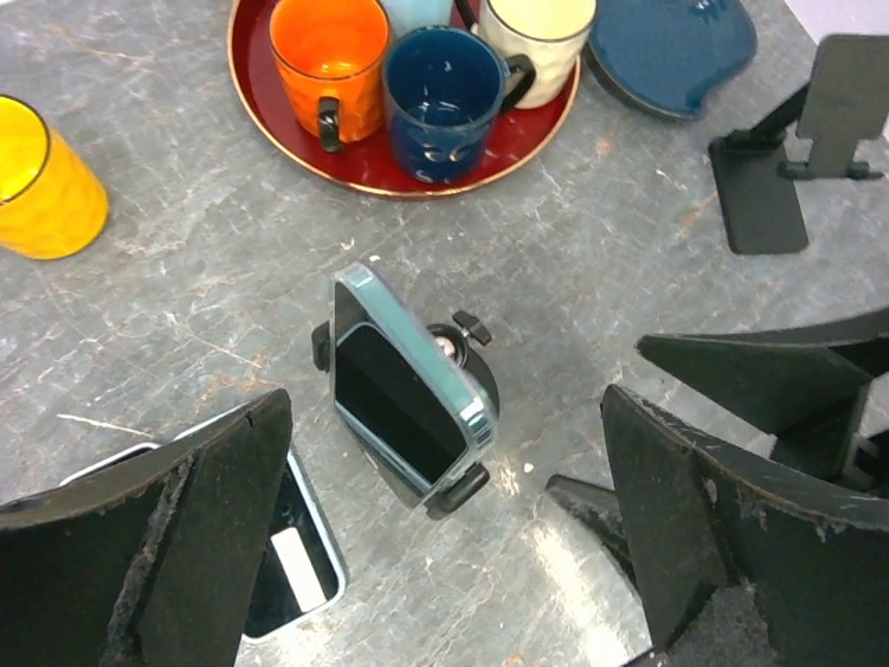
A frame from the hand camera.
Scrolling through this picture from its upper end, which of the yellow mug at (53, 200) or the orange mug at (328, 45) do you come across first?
the orange mug
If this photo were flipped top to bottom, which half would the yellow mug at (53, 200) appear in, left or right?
left
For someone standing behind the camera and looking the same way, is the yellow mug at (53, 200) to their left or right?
left
